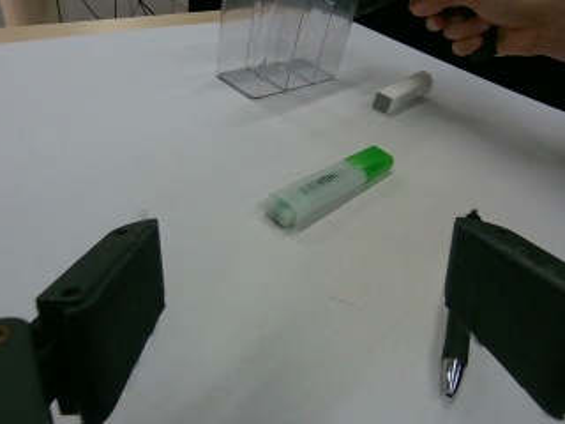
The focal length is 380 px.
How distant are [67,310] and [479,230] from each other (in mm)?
87

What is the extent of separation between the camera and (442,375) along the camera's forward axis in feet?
0.59

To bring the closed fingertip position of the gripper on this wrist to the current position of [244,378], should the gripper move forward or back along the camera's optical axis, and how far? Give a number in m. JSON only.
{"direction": "forward", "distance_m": 0.047}

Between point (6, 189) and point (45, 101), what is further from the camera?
point (45, 101)

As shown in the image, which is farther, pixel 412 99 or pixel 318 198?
pixel 412 99

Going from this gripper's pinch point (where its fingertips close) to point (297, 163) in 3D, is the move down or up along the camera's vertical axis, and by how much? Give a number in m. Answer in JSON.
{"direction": "up", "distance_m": 0.044}

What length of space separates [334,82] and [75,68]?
258mm

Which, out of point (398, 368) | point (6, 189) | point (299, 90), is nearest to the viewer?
point (398, 368)

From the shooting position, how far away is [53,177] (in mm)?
229

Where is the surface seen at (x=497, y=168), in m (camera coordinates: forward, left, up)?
(0.345, -0.192, 0.039)

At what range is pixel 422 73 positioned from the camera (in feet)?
1.38

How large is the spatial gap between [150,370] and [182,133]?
0.18m

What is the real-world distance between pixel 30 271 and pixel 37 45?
0.28 metres

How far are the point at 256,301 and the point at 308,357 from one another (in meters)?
0.04

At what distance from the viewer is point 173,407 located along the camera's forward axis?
0.482 ft

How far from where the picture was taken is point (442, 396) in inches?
6.81

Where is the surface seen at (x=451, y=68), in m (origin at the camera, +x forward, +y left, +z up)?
(0.541, -0.237, 0.202)

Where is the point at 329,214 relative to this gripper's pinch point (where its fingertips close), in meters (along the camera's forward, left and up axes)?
(0.139, -0.023, 0.006)

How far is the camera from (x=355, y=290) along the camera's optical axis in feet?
0.69

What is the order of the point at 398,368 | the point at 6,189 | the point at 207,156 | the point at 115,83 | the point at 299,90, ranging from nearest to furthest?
the point at 398,368 → the point at 6,189 → the point at 207,156 → the point at 115,83 → the point at 299,90

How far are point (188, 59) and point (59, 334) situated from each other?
0.38 m

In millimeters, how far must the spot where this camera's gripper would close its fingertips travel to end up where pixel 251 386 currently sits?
82

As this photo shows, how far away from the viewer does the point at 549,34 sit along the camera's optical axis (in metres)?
0.32

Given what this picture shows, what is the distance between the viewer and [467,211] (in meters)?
0.29

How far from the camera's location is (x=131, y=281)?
0.254ft

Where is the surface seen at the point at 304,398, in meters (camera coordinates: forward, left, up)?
(0.160, -0.009, -0.078)

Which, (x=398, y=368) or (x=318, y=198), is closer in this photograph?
(x=398, y=368)
